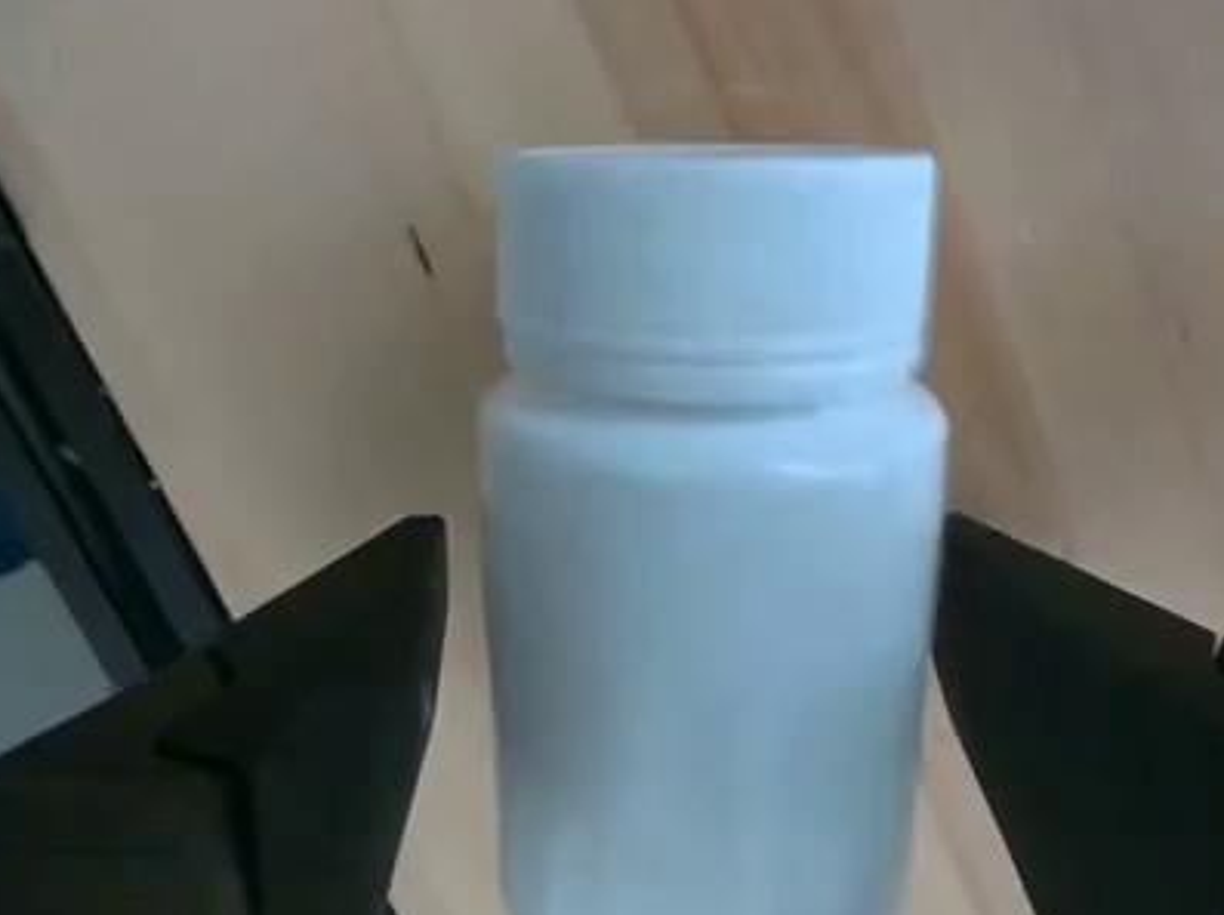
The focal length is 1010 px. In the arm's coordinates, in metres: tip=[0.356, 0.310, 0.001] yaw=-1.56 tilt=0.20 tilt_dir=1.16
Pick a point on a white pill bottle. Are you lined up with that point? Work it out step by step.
White pill bottle: pixel (716, 420)
Where the gripper would land: (706, 568)
Gap right in the picture ≈ 0.002 m
Gap up in the picture ≈ 0.026 m
Picture right, in the arm's axes = (cos(yaw), sin(yaw)) = (cos(-1.56), sin(-1.56)) = (0.011, -1.000)
Picture up, in the arm's axes = (-sin(yaw), cos(yaw)) = (1.000, 0.011)
Move = gap right * picture right + gap up * picture up = 0.002 * (0.011, -1.000) + 0.026 * (1.000, 0.011) = (0.026, -0.002) m
Target = tip + move = (0.356, 0.310) + (0.026, -0.002) = (0.382, 0.308) m
Distance to move = sqrt(0.026^2 + (-0.002)^2) = 0.026 m
Lined up (within 0.02 m)? 0.026 >= 0.02, so no
